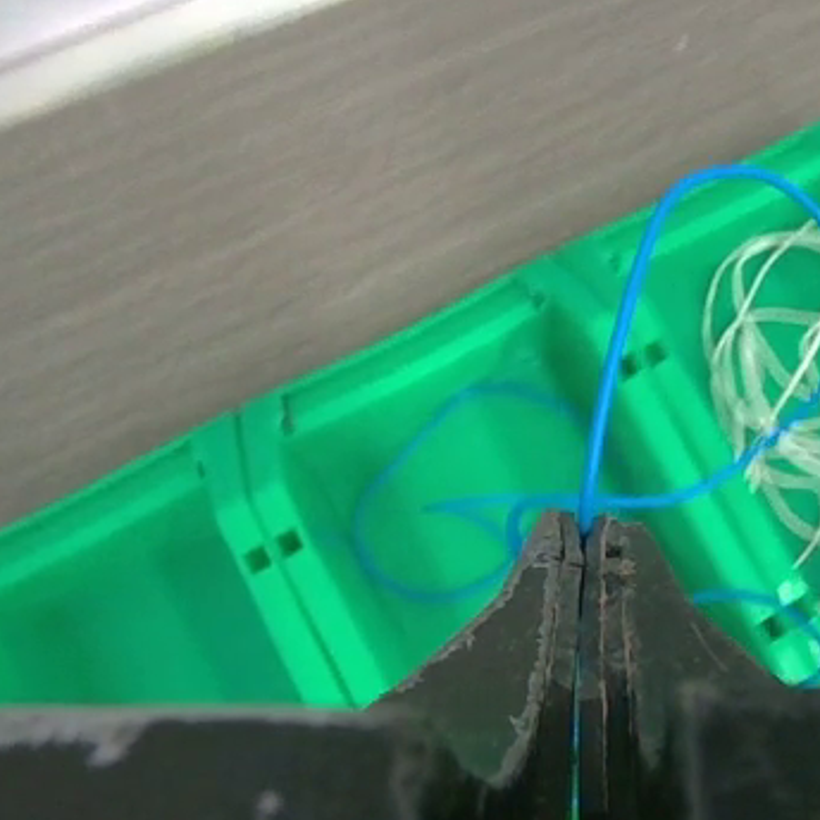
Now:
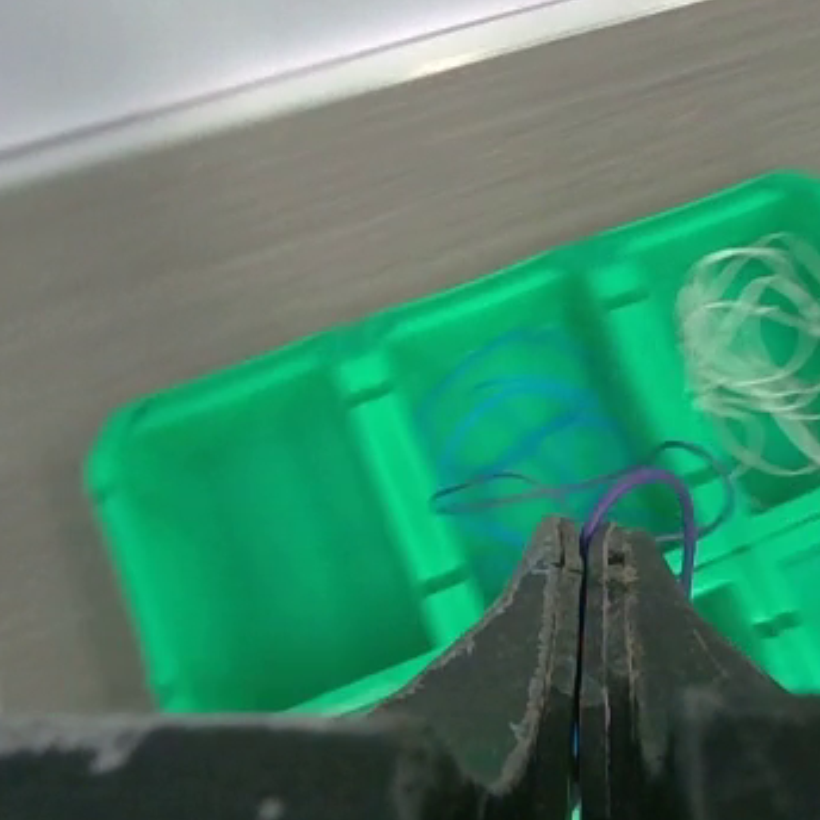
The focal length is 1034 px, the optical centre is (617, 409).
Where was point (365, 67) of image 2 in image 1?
[221, 6]
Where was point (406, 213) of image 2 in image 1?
[303, 221]
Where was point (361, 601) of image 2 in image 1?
hidden
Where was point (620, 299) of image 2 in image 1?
[640, 356]
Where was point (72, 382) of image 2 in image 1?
out of view
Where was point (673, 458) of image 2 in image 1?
[736, 598]
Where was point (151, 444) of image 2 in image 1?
out of view
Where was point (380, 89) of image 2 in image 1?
[245, 37]
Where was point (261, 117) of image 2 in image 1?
[76, 94]
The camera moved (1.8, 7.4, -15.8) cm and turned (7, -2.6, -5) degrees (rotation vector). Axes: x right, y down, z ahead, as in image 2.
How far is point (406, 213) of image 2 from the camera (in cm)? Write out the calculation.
Match in image 1: (303, 221)
Lens distortion: small
Corrected for the turn = (303, 221) rotated by (-7, 2.6, 5) degrees = (370, 327)
Shift in y = 327 - 213 = 114 px
Pixels from centre = 327 - 409 = -82 px
Depth = (focal length · move down - pixels from centre · move ahead) / shift = (1034 · 7.4 - (-82) · (-15.8)) / 114 = (7651.6 - 1295.6) / 114 = 6356 / 114 = 55.8 cm
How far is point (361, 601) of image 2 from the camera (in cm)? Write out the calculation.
Match in image 1: hidden, so can't triangulate
Depth ≈ 50.0 cm
